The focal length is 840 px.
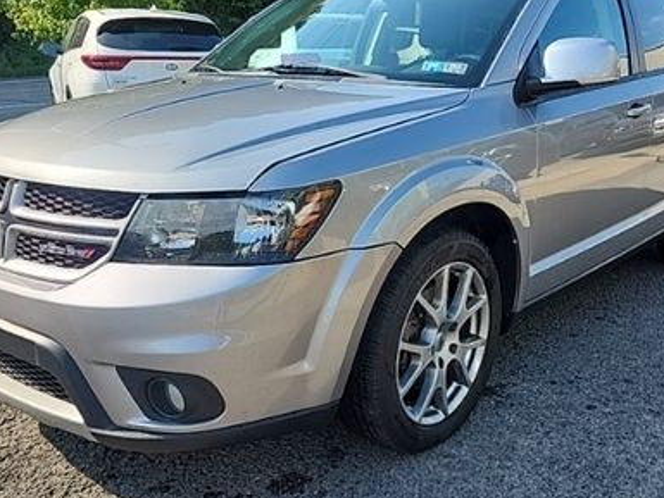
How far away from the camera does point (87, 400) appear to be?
244 cm

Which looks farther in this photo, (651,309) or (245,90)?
(651,309)

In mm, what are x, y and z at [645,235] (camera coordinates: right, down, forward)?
(1704, -75, 4477)

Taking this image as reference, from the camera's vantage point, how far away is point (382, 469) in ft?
9.59

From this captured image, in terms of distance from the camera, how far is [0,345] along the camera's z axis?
2622mm

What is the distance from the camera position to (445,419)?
3.07 meters

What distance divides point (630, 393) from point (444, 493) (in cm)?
118

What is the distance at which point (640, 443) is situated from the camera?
10.1ft

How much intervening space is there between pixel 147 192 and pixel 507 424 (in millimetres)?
1700

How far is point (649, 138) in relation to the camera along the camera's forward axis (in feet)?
13.9

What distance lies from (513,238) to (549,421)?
0.73 m

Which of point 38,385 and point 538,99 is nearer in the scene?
point 38,385

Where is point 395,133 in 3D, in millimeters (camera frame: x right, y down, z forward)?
(212, -382, 2770)

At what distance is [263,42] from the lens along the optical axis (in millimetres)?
4143

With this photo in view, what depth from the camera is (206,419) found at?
7.93ft

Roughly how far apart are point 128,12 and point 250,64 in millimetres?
7366

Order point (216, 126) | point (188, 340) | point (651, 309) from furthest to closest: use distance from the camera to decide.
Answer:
point (651, 309) → point (216, 126) → point (188, 340)

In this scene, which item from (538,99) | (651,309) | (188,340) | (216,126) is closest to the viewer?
(188,340)

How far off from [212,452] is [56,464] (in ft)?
1.78

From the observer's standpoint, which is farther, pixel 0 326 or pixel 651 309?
pixel 651 309

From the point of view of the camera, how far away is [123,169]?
2.45m

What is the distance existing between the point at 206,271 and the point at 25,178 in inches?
27.7

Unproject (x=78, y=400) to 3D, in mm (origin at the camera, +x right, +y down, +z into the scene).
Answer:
(-730, 439, 2447)
